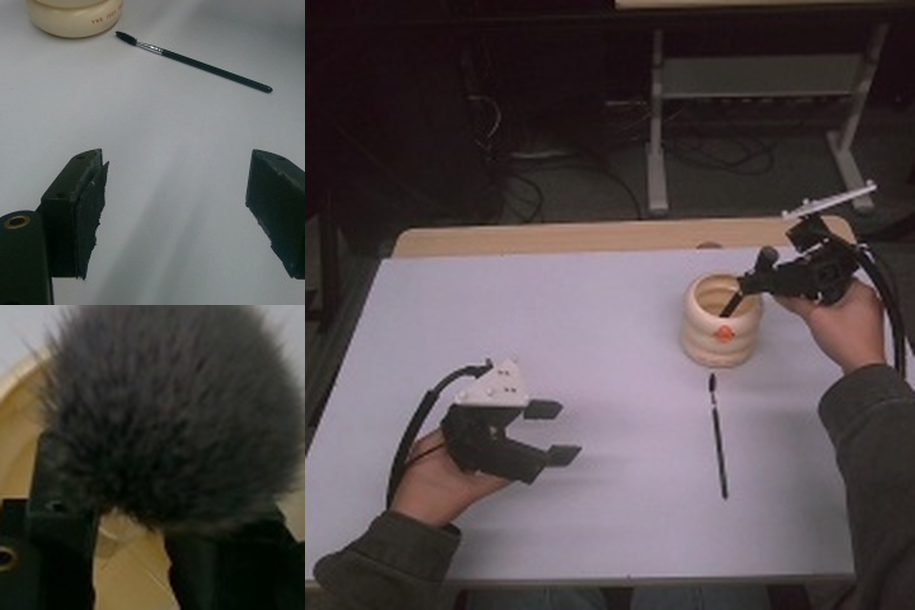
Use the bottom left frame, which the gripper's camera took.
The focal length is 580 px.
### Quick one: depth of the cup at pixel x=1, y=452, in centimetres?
16.1 cm

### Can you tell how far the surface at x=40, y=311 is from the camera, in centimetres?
29.6 cm

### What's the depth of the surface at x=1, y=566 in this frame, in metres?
0.070 m

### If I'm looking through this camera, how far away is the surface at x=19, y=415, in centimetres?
16.6 cm

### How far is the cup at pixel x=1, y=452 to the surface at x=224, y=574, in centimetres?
9.9 cm

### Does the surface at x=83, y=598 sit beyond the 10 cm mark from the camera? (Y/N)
N

